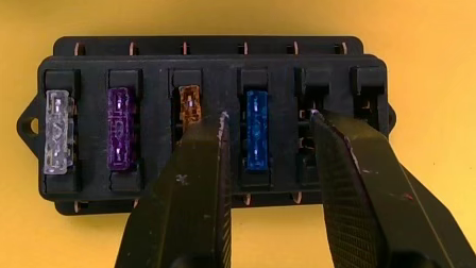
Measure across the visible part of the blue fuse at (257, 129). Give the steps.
Physical size ≈ 2.1 cm
Edges: (257, 89), (257, 170)
Apparent size = 170 − 89 = 81 px
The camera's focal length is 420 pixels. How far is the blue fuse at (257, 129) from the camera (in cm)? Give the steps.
Depth = focal length × physical size / apparent size = 420 × 2.1 / 81 = 10.9 cm
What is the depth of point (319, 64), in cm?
11.4
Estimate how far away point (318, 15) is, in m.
0.139
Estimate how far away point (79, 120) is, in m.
0.108
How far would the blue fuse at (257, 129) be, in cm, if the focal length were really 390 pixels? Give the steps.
Depth = focal length × physical size / apparent size = 390 × 2.1 / 81 = 10.1 cm
